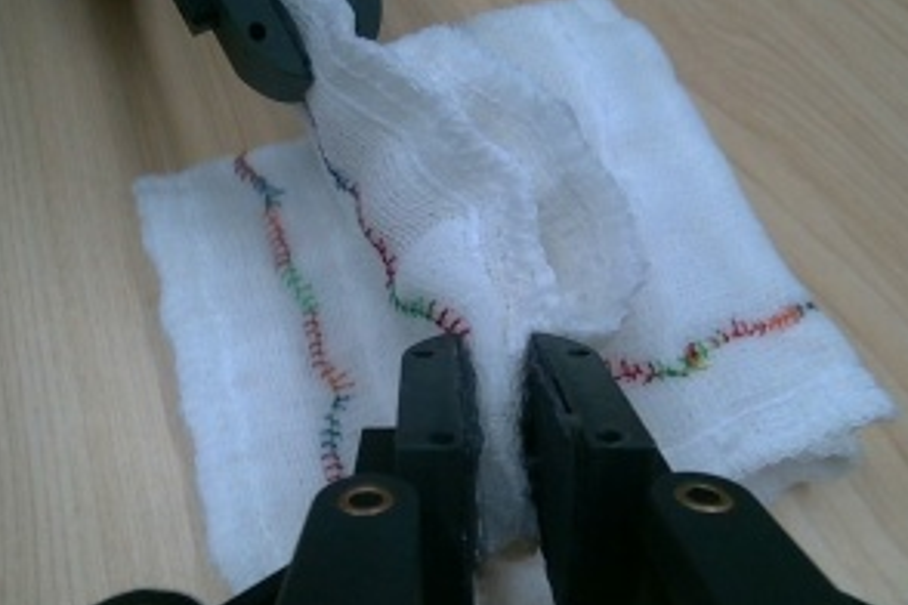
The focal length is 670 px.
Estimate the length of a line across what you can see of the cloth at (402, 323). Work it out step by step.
True span ~ 14.1 cm
Edge pixels: (196, 457), (703, 128)
Apparent span = sqrt((703 - 196)**2 + (457 - 128)**2) = 604 px
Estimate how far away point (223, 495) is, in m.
0.14
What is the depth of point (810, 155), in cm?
20.3
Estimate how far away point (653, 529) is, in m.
0.07
